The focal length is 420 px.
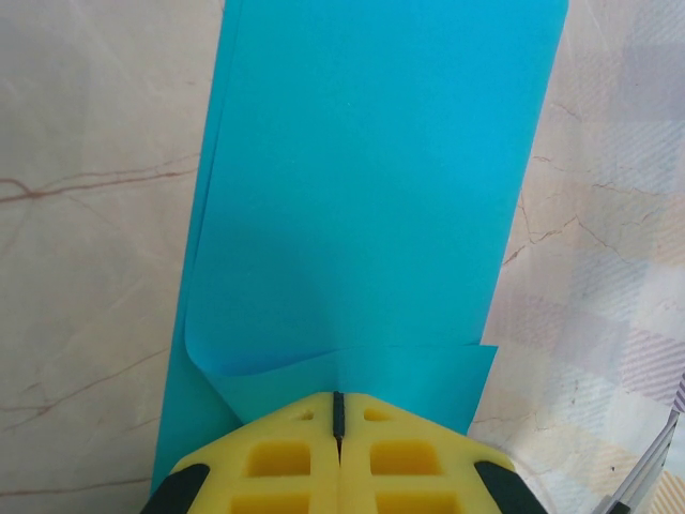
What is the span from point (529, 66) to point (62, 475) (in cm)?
13.6

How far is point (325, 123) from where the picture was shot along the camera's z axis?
0.075 m

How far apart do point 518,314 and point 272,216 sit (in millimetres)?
109

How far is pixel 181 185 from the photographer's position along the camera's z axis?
0.203 feet

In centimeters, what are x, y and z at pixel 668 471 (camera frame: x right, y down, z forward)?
(42.6, 27.4, 53.5)

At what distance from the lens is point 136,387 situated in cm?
6.5

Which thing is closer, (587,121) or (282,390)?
(282,390)

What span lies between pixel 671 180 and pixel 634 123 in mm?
90

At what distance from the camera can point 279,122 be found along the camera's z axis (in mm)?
69

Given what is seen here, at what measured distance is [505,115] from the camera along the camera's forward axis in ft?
0.367

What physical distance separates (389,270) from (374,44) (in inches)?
1.83

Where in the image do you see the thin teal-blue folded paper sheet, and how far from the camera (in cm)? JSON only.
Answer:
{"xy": [364, 193], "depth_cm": 8.6}

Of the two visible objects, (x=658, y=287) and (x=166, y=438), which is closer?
(x=166, y=438)

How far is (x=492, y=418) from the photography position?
0.509 ft

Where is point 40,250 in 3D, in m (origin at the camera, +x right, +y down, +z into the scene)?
(-0.037, -0.001, 0.052)

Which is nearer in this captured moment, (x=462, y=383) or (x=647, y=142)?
(x=462, y=383)

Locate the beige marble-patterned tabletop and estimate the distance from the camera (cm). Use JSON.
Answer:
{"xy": [87, 214], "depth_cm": 5.5}

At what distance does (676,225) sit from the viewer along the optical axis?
0.273 m

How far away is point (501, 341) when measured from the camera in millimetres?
144
